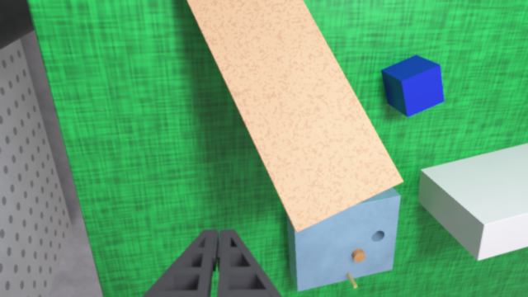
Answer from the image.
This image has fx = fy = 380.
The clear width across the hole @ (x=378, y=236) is 1.9 centimeters.
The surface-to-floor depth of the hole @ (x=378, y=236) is 1.4 centimeters.
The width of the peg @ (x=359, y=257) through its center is 1.7 centimeters.
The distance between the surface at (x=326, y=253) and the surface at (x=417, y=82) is 24.3 centimeters.
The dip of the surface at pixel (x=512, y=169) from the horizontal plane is 90 degrees.
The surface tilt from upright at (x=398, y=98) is 0 degrees.
